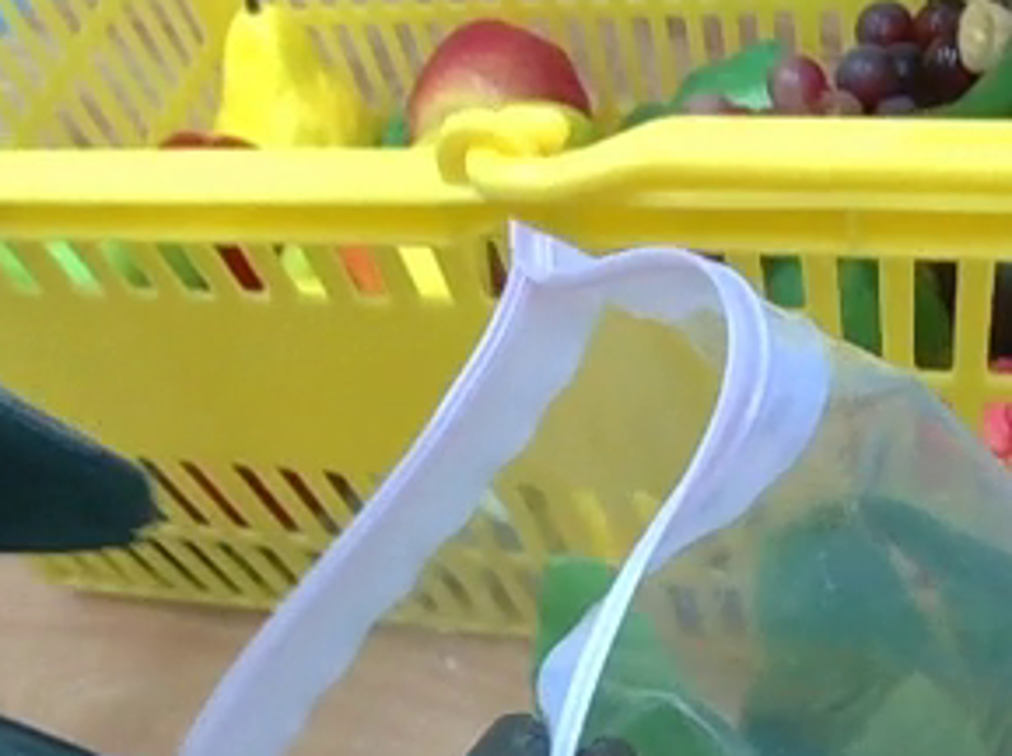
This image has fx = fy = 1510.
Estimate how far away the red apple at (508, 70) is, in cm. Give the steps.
Real span ≈ 6.2 cm
Opposite edges: (413, 85), (573, 61)
Span in pixels = sqrt((573 - 413)^2 + (85 - 61)^2) = 162 px
Distance = focal length * real span / span in pixels = 1510 * 6.2 / 162 = 57.8 cm
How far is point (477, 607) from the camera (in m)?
0.50
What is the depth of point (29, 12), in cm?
54.0
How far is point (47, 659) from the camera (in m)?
0.55
